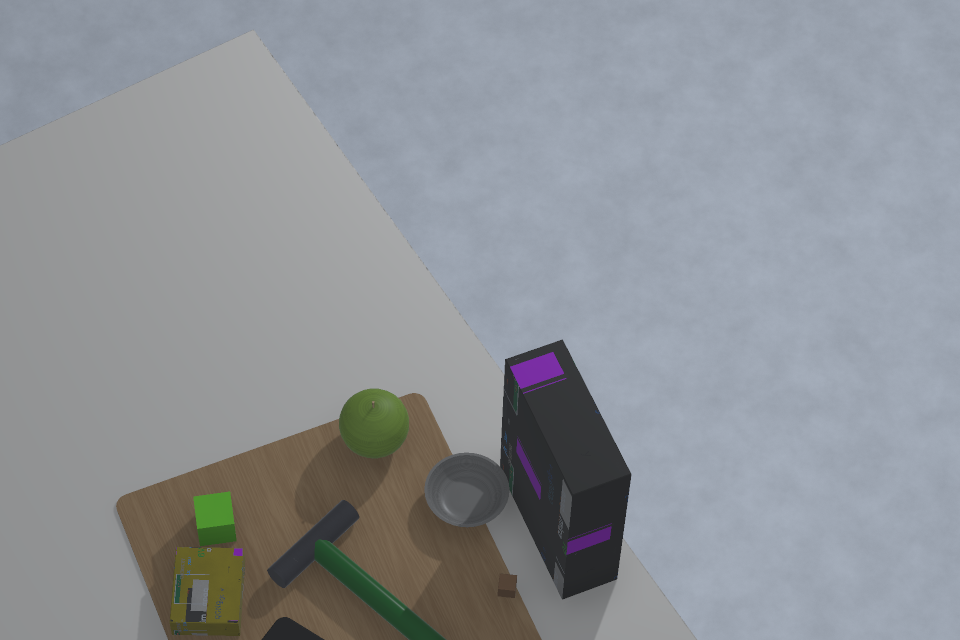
Is the gap between the camera and the box located at (563, 469) smaller than 1m?
=> Nope.
Which is at less depth: the point at (408, 627) or the point at (587, 321)?
=> The point at (408, 627), it seems.
Which is farther out, the point at (383, 444) or the point at (636, 508)?
=> The point at (636, 508) is the farther one.
how far is the block located at (507, 585) from the hammer located at (347, 572) in real life
=> Looks like 0.17m.
What is the direct line distance between the point at (587, 321) and the box located at (563, 469)?
=> I'd say 1.42m.
Tell me the distance from the viewpoint to the hammer located at (347, 572).
=> Around 2.62m.
Range to the block located at (507, 585)?
=> It's about 2.62m away.
What distance separates the point at (610, 485) from the camera?
=> Maybe 2.47m.
